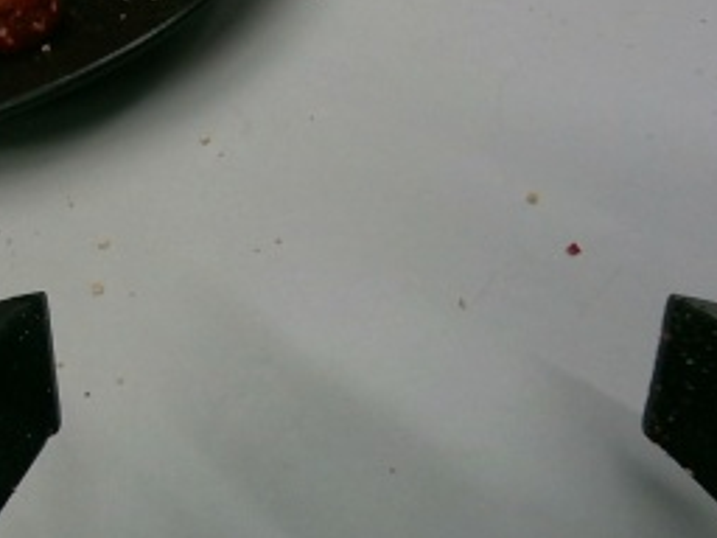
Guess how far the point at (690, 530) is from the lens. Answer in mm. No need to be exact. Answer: 103 mm
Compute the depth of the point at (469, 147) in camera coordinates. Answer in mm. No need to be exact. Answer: 151 mm
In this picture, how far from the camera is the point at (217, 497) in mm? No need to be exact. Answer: 112 mm
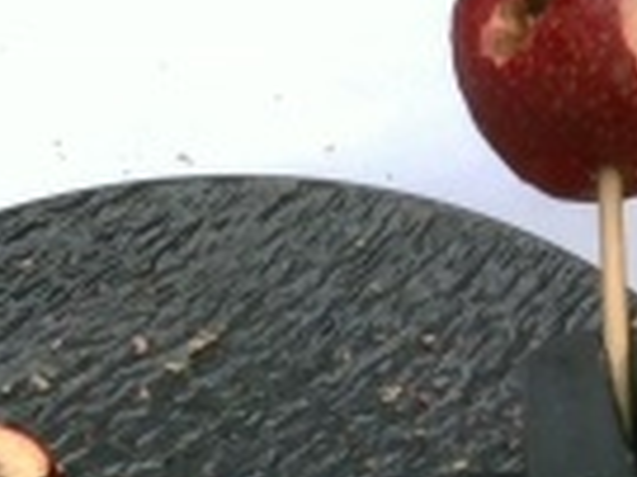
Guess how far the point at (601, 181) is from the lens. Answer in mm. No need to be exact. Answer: 93 mm
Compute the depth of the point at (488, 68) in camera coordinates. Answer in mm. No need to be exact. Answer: 94 mm
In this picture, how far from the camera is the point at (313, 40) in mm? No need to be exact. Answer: 369 mm
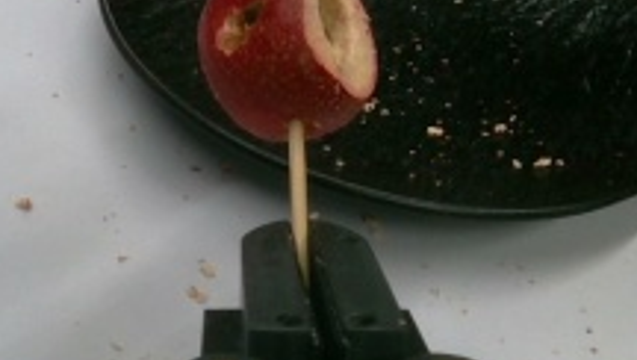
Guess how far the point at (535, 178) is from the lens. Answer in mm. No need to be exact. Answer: 191 mm
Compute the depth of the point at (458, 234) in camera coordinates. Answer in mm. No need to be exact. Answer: 194 mm
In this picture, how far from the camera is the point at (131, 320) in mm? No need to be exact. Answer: 149 mm
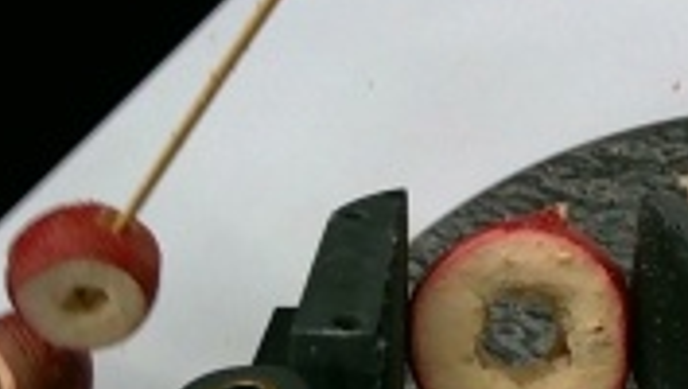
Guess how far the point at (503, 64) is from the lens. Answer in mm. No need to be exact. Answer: 317 mm
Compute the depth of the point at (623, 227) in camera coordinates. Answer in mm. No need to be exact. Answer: 208 mm
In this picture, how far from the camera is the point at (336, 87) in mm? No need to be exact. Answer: 381 mm
